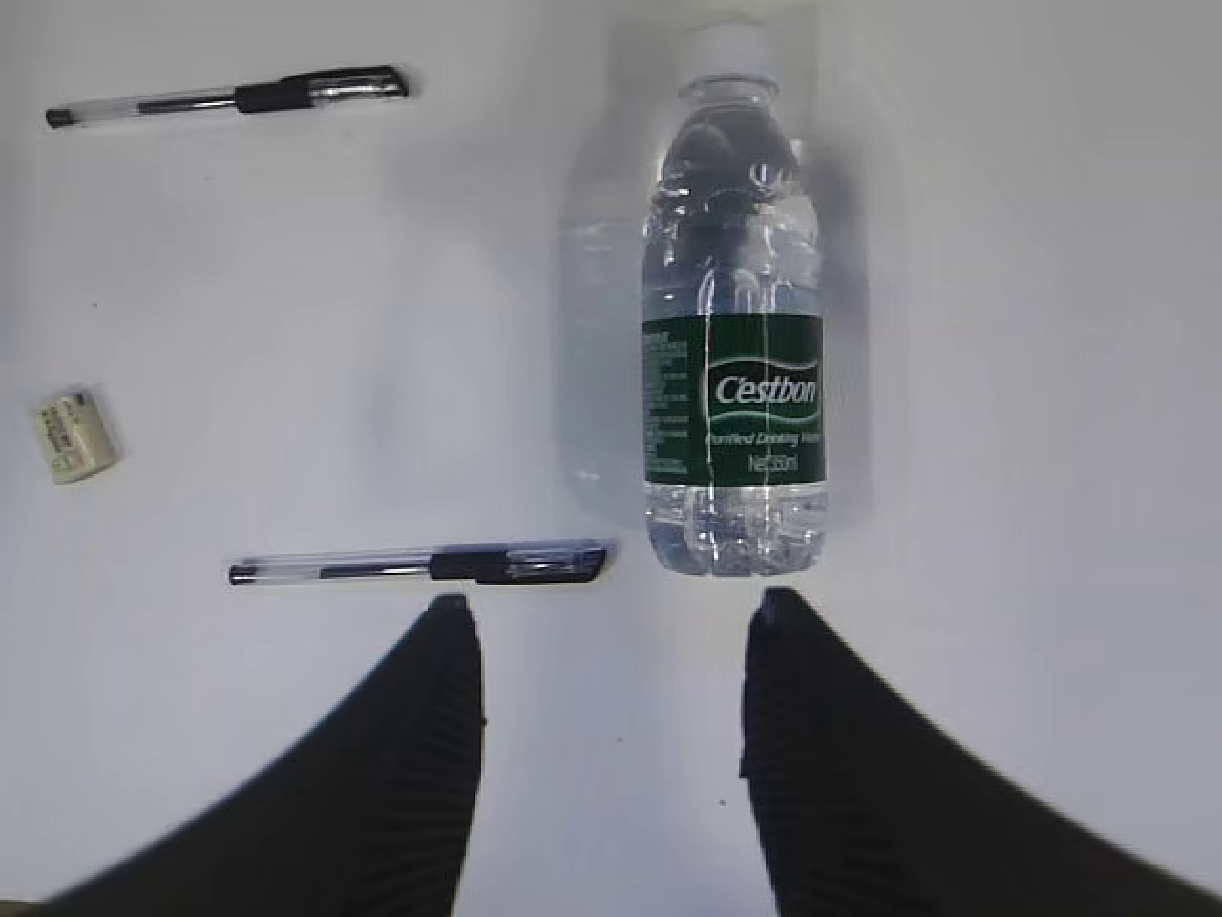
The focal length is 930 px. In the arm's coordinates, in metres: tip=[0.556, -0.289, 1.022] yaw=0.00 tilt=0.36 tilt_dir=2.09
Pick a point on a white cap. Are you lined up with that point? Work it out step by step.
White cap: pixel (722, 48)
Spot straight below the gripper: (696, 439)
Offset right in the image ≈ 0.006 m
Offset up in the image ≈ 0.122 m
Image right, in the arm's axes = (cos(yaw), sin(yaw)) = (cos(0.00), sin(0.00)) = (1.000, 0.000)
Image up, in the arm's axes = (-sin(yaw), cos(yaw)) = (0.000, 1.000)
Move = offset right · image right + offset up · image up = 0.006 · (1.000, 0.000) + 0.122 · (0.000, 1.000) = (0.006, 0.122) m
Goal = tip + move = (0.556, -0.289) + (0.006, 0.122) = (0.562, -0.167) m
Length of the move = √(0.006² + 0.122²) = 0.122 m
Lined up (within 0.02 m)? 0.122 ≥ 0.02, so no
